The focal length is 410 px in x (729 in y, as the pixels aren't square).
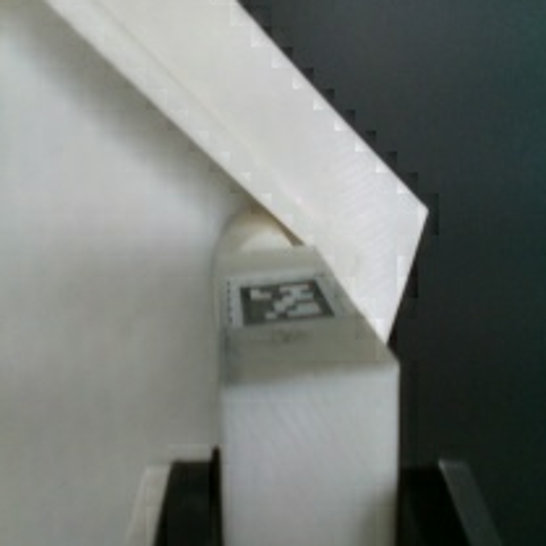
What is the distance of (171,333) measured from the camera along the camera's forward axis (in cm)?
16.2

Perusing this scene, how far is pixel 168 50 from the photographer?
4.81 inches

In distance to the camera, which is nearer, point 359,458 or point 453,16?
point 359,458

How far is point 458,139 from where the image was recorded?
177mm

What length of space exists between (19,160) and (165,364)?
64 mm

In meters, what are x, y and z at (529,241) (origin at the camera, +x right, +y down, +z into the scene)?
(0.120, -0.008, 0.193)

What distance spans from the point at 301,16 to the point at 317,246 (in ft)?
0.17

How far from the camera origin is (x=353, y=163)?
140 millimetres

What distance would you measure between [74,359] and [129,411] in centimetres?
2.3

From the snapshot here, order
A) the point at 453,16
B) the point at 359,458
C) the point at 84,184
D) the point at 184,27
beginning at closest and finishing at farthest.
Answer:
the point at 359,458
the point at 184,27
the point at 84,184
the point at 453,16

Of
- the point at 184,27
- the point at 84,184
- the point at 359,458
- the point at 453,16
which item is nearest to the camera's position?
the point at 359,458

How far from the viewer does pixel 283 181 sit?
0.445 feet

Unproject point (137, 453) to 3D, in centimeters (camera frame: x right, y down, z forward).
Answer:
(-5.4, 4.1, 16.6)

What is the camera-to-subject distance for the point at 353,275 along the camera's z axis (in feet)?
0.48

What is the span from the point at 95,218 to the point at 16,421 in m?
0.05

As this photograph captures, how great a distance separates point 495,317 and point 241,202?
125 mm

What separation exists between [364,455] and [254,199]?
0.10 meters

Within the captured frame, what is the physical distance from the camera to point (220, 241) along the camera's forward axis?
0.15 metres

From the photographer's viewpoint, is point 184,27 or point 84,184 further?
point 84,184

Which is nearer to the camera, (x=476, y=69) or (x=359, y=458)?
(x=359, y=458)

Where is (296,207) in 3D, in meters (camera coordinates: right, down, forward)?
(0.008, -0.012, 0.138)

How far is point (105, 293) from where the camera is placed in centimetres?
15.4

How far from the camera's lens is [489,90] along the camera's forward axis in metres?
0.18
